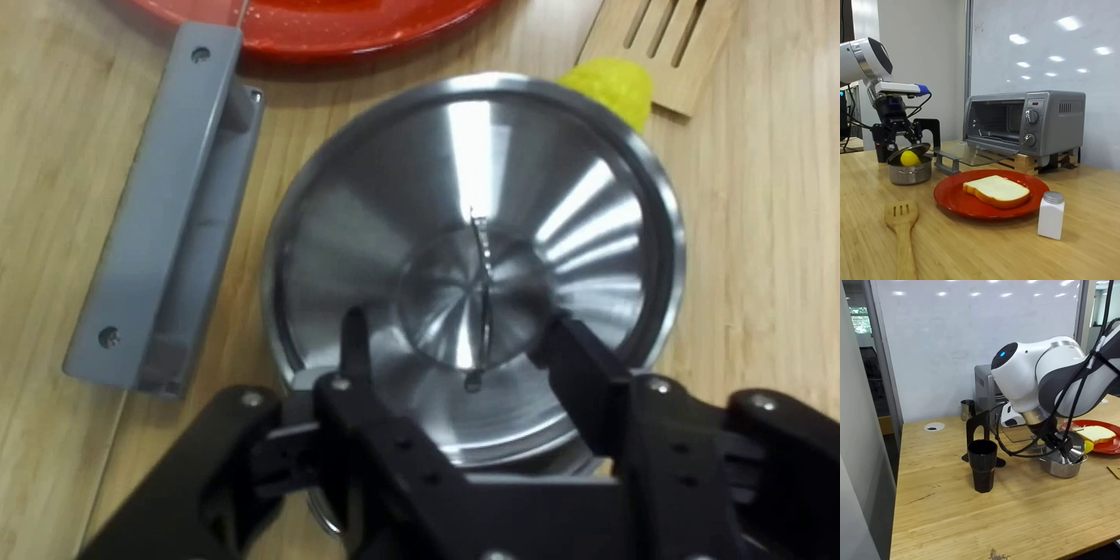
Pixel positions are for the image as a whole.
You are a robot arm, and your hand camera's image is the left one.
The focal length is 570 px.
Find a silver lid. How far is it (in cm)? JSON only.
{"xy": [439, 210], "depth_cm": 16.2}
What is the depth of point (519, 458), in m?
0.159
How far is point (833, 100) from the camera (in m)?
0.268
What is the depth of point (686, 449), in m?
0.095
